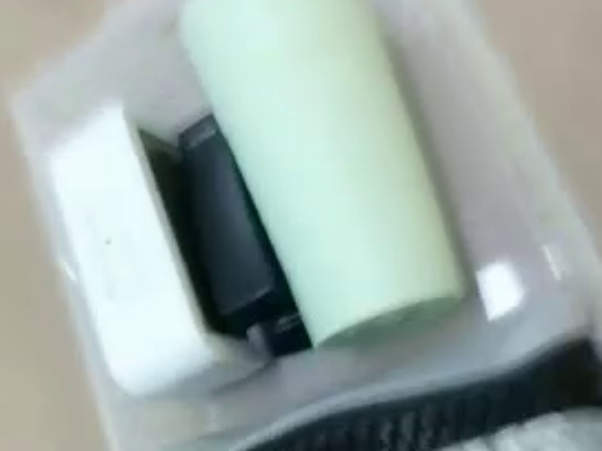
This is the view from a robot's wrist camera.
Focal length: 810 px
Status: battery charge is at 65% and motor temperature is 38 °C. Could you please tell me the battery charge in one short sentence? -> The battery charge is at 65%.
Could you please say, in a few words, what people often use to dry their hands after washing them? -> A clean towel
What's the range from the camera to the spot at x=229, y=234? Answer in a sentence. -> Judging by eye, the spot at x=229, y=234 is 335 millimeters from the camera.
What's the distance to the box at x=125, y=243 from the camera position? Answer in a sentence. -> The camera's distance to the box at x=125, y=243 comes out to 339 millimeters.
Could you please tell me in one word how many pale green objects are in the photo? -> One
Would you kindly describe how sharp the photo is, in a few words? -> Rather soft and blurry
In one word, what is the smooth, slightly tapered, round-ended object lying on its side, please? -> Cup
